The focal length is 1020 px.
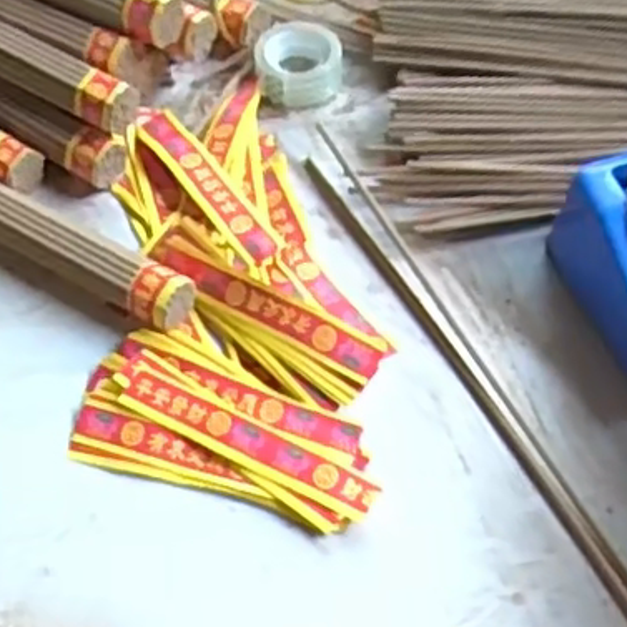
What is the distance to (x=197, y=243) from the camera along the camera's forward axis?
48.1cm

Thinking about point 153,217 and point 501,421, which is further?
point 153,217

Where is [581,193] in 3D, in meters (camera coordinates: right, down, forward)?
(0.117, -0.052, 0.463)

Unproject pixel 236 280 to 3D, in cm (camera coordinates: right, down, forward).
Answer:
(-3.5, -1.5, 47.1)

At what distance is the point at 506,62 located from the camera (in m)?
0.554

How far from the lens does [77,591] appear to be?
1.314 feet

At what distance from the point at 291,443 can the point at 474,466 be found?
0.078 metres

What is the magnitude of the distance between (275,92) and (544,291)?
7.03 inches

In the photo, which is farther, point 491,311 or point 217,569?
point 491,311

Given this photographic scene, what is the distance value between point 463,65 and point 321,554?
0.916ft

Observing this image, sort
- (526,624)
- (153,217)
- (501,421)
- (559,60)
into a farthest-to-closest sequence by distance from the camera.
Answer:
(559,60)
(153,217)
(501,421)
(526,624)

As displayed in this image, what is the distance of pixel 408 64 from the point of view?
1.816ft

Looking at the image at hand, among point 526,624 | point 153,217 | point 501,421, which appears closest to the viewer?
point 526,624

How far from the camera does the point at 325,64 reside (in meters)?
0.554

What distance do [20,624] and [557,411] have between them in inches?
9.57

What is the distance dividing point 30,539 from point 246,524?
0.090 metres

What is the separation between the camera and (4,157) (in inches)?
19.90

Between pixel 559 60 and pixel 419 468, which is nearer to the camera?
pixel 419 468

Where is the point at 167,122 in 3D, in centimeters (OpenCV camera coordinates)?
(-7.6, -9.8, 53.2)

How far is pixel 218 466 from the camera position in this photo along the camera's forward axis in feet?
1.402

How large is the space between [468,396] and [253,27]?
24.6 cm

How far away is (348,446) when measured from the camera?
1.419ft

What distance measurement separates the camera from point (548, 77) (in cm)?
55.2
